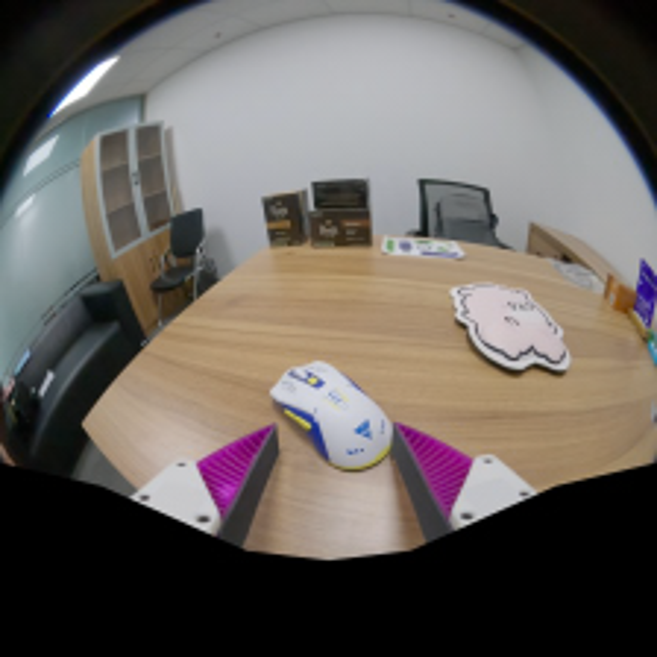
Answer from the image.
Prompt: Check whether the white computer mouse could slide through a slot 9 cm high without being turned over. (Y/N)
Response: Y.

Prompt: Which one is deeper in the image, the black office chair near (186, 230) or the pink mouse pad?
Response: Probably the black office chair.

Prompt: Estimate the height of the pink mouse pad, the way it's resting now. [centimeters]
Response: It stands 1.9 cm high.

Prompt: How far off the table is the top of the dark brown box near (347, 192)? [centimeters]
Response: It reaches 16.0 cm.

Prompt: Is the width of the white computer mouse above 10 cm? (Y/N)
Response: N.

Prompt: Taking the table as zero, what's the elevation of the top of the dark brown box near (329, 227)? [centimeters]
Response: It reaches 8.7 cm.

